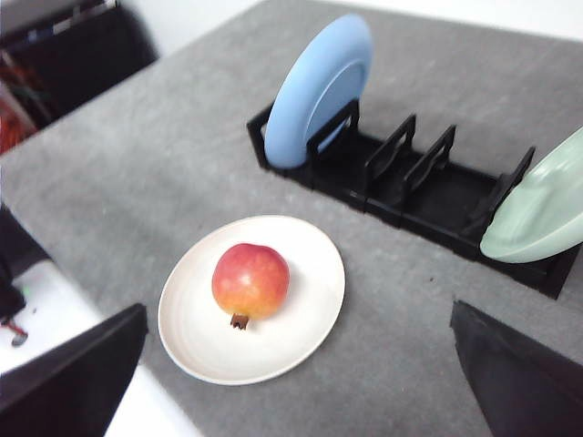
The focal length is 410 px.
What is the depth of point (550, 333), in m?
0.375
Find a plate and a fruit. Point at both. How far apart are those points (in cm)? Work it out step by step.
Plate: pixel (310, 319), depth ~ 42.3 cm
Fruit: pixel (250, 281), depth ~ 39.1 cm
Gap across the image ~ 7.2 cm
Depth gap = 42.3 - 39.1 = 3.2 cm
Total distance = sqrt(gap across the image**2 + depth gap**2) = sqrt(7.2**2 + 3.2**2) = 7.9 cm
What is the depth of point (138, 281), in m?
0.507
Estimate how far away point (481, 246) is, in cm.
41.1
